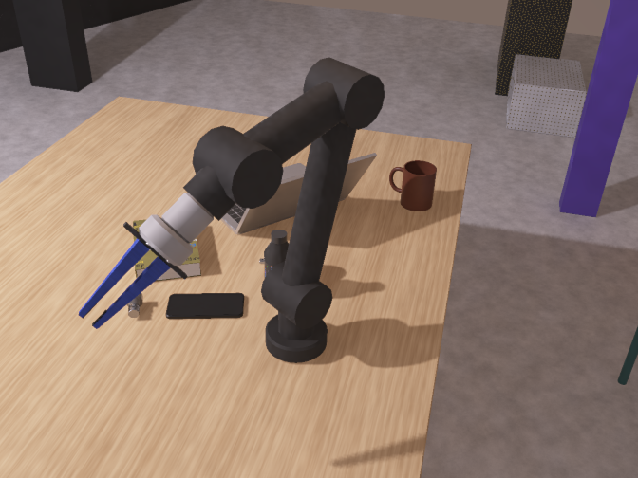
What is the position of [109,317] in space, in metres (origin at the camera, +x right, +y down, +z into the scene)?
(-0.270, 0.101, 0.890)

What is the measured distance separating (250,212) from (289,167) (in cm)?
35.7

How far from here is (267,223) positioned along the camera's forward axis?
60.25 inches

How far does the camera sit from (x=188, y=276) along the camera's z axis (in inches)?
54.05

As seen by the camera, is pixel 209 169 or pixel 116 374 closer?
pixel 209 169

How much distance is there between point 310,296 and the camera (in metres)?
1.109

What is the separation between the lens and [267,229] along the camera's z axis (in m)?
1.524

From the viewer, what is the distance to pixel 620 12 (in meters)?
2.471

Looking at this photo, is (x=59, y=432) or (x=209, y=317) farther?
(x=209, y=317)

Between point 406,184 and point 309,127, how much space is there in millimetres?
678

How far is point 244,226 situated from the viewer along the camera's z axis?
147.7 cm

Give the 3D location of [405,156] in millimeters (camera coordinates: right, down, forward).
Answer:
(238, -227, 1851)

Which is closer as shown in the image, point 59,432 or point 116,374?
point 59,432

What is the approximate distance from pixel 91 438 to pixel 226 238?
0.565m

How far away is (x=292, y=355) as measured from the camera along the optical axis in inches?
45.68

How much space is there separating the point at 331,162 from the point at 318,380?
0.372 meters

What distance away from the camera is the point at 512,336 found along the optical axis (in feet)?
7.460
